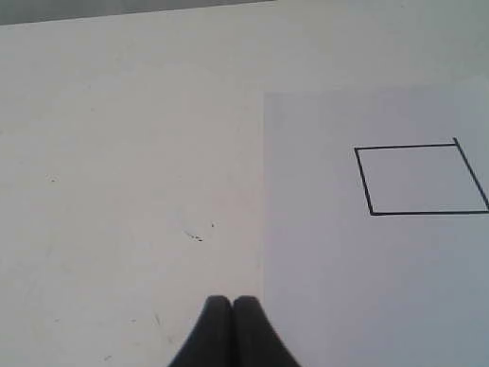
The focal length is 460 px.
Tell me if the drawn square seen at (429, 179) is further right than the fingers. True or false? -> True
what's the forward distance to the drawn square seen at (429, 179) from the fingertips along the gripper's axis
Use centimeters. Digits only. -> 24
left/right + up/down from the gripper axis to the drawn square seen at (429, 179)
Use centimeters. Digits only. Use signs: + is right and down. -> [15, 3]
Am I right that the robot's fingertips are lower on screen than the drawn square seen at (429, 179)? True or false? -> True
